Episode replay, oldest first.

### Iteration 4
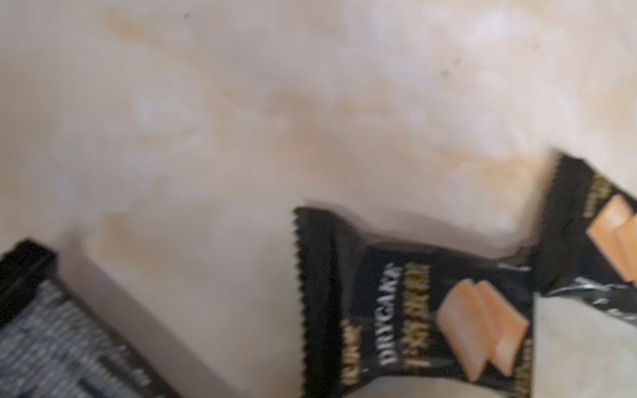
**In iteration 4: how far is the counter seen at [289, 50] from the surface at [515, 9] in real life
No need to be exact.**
4 inches


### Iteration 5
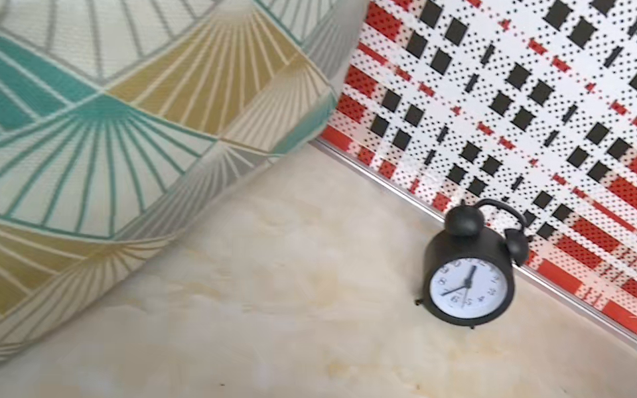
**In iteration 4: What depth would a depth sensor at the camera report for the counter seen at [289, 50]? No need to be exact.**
6 inches

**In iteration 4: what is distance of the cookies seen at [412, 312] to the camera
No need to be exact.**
5 inches

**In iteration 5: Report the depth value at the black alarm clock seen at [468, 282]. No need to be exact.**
15 inches

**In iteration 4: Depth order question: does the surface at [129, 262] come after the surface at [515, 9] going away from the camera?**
no

